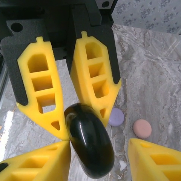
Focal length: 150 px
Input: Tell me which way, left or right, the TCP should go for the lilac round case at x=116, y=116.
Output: Right
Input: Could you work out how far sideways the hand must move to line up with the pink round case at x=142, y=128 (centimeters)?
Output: 11.6 cm right
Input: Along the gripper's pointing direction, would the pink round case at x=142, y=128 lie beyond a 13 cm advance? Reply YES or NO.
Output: YES
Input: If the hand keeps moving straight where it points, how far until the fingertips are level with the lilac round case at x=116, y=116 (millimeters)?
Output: Approx. 246 mm
